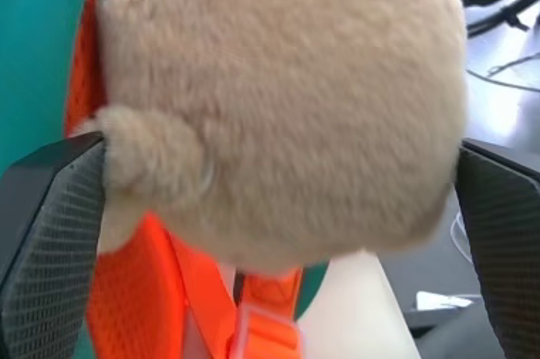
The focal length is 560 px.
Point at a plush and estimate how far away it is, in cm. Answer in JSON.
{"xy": [282, 29], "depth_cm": 9.4}
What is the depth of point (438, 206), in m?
0.097
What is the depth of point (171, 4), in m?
0.099
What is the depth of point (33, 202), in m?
0.070
